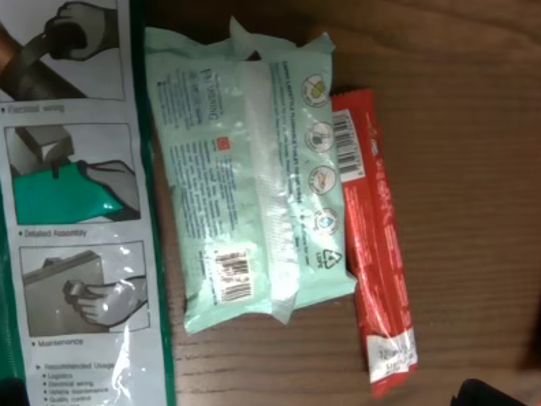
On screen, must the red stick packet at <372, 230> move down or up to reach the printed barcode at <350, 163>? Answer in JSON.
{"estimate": "up"}
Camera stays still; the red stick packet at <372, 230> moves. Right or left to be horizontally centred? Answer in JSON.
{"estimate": "left"}
